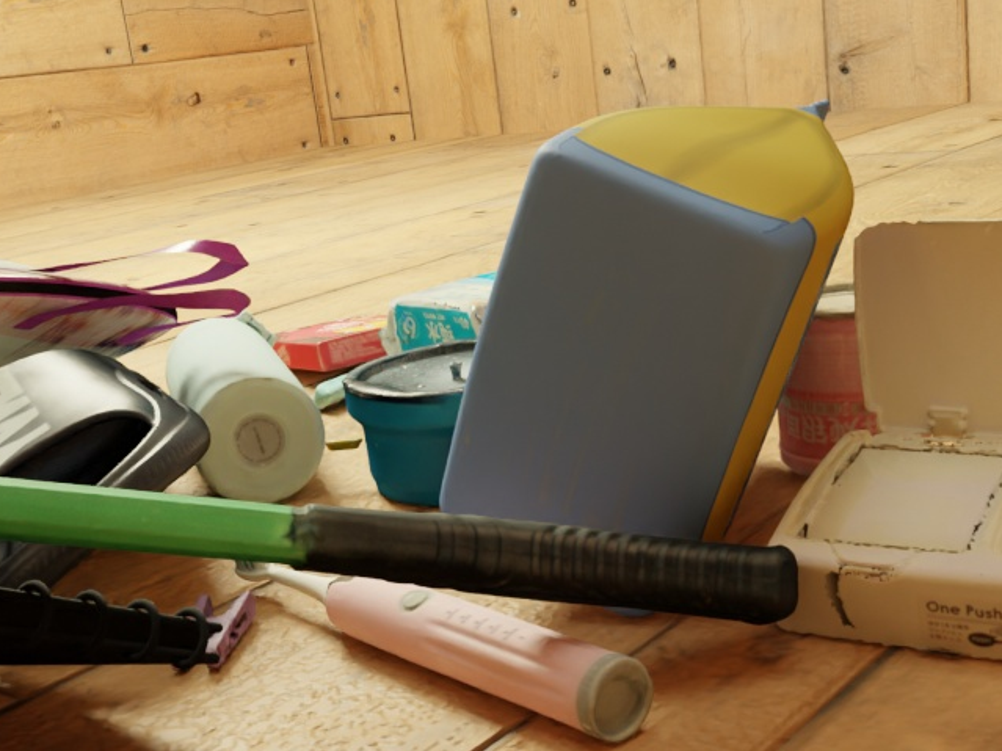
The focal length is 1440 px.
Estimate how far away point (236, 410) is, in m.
0.748
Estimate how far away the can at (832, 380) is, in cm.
64.1
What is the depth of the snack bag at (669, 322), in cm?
56.8
